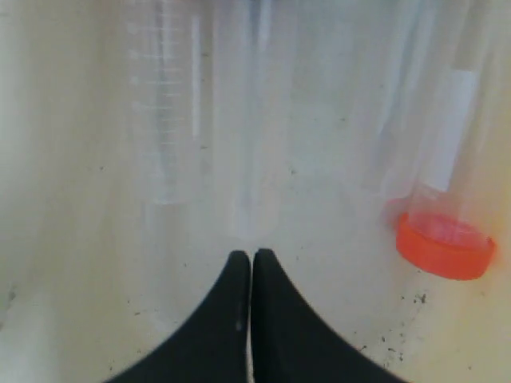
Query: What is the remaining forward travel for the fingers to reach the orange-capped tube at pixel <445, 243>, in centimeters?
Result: About 3.0 centimeters along the axis.
